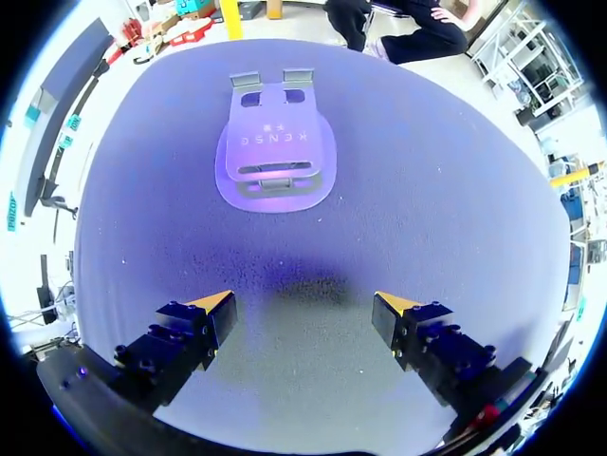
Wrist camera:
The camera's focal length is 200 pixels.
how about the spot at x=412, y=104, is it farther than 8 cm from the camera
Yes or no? Yes.
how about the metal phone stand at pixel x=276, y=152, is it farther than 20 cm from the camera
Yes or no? No.
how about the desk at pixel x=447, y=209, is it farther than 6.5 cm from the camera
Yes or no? Yes.
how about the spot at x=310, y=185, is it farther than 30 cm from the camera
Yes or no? No.
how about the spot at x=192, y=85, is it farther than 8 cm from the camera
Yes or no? Yes.
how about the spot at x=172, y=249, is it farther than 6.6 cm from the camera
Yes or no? Yes.
